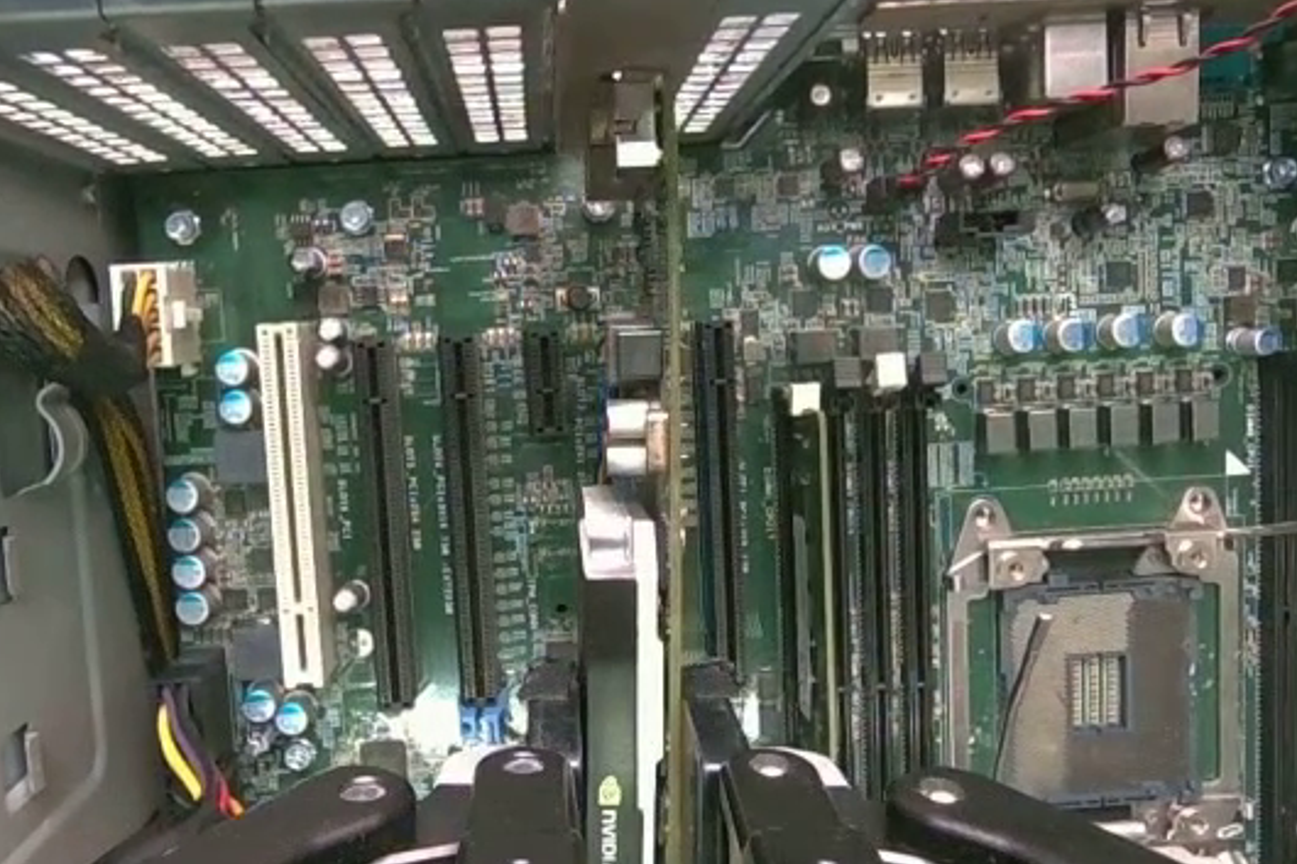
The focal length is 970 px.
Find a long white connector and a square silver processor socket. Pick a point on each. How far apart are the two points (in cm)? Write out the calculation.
Long white connector: pixel (292, 512), depth ≈ 22.6 cm
Square silver processor socket: pixel (1087, 659), depth ≈ 24.4 cm
Gap across the image ≈ 20.1 cm
Depth gap = 24.4 - 22.6 = 1.8 cm
Total distance = √(gap across the image² + depth gap²) = √(20.1² + 1.8²) = 20.2 cm
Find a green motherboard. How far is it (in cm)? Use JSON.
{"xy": [527, 292], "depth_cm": 23.5}
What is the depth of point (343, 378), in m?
0.235
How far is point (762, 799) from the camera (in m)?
0.103
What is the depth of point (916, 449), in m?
0.237
